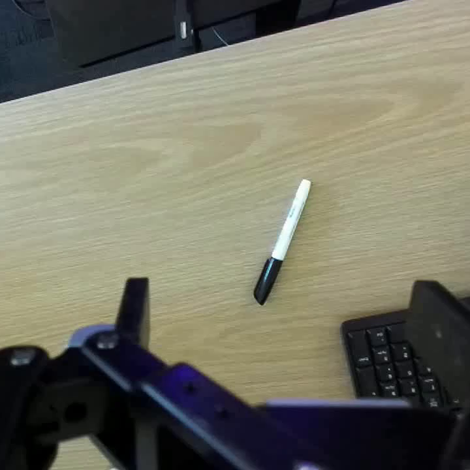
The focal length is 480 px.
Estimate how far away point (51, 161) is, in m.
0.534
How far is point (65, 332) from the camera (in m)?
0.568
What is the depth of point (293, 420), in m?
0.086
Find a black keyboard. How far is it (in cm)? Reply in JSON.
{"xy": [391, 374], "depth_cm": 50.2}
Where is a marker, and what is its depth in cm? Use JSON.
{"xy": [284, 239], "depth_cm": 50.3}
